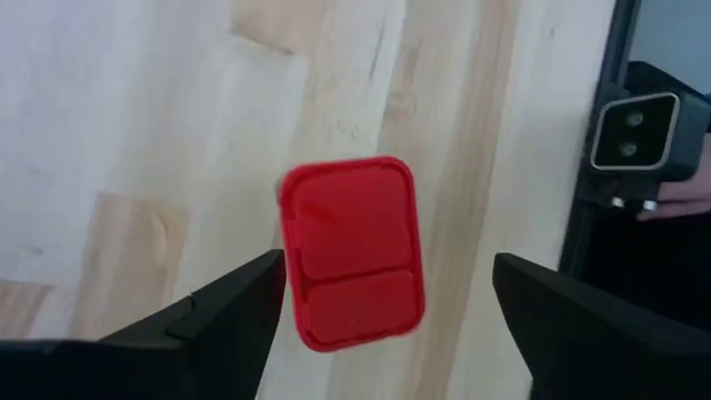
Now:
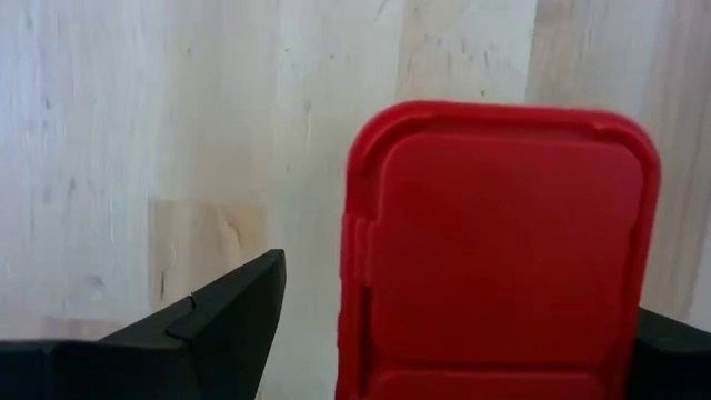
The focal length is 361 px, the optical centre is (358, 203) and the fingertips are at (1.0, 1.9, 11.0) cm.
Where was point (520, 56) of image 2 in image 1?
[373, 135]
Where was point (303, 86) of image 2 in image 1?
[230, 133]
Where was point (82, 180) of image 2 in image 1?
[42, 171]
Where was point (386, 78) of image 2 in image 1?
[286, 134]
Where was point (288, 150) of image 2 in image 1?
[213, 172]
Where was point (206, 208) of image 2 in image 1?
[143, 204]
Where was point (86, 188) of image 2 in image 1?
[44, 177]
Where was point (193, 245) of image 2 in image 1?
[128, 230]
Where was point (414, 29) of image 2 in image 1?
[309, 110]
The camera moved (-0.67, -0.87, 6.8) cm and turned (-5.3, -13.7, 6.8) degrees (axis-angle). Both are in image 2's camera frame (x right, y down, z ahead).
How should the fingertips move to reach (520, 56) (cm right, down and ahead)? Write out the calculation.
In image 1: (373, 135)
Lens distortion: small
Without the rotation = (373, 135) rotated by (5.3, 13.7, -6.8) degrees = (452, 90)
Shift in x = 452 - 520 = -68 px
Pixels from centre = 452 - 358 = 94 px
Depth = (focal length * move right - pixels from centre * move ahead) / shift = (361 * (-0.67) - 94 * 6.8) / (-68) = (-241.87 - 639.2) / (-68) = -881.07 / (-68) = 13.0 cm
Right of the camera = (x - centre x) * depth / focal length = (520 - 358) * 13.0 / 361 = 5.8 cm
Down from the camera = (y - centre y) * depth / focal length = (56 - 203) * 13.0 / 361 = -5.3 cm
From the fingertips = (right, down, depth) - fingertips = (5.8, -5.3, 13.0) - (1.0, 1.9, 11.0) = (4.8, -7.2, 2.0) cm
Between the fingers? no
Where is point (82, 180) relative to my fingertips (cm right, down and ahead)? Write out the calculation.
In image 1: (42, 171)
Lens distortion: small
Without the rotation = (42, 171) rotated by (5.3, 13.7, -6.8) degrees = (165, 172)
Shift in x = 165 - 82 = 83 px
Pixels from centre = 165 - 358 = -193 px
Depth = (focal length * move right - pixels from centre * move ahead) / shift = (361 * (-0.67) - (-193) * 6.8) / 83 = (-241.87 - (-1312.4)) / 83 = 1070.53 / 83 = 12.9 cm
Right of the camera = (x - centre x) * depth / focal length = (82 - 358) * 12.9 / 361 = -9.9 cm
Down from the camera = (y - centre y) * depth / focal length = (180 - 203) * 12.9 / 361 = -0.8 cm
From the fingertips = (right, down, depth) - fingertips = (-9.9, -0.8, 12.9) - (1.0, 1.9, 11.0) = (-10.9, -2.7, 1.9) cm
Between the fingers? no
